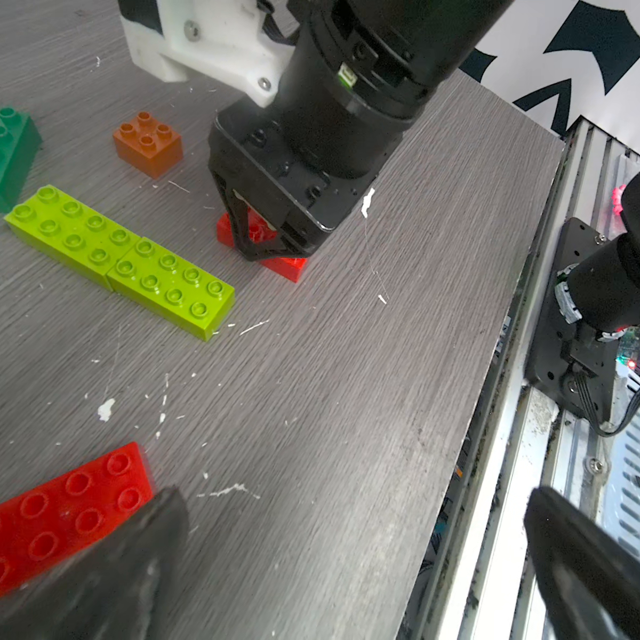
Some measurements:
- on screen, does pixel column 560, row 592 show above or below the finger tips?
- below
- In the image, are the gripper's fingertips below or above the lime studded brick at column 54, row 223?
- below
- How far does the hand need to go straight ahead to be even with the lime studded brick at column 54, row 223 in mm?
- approx. 143 mm
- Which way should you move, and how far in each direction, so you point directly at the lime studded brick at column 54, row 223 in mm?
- left 171 mm, then up 36 mm
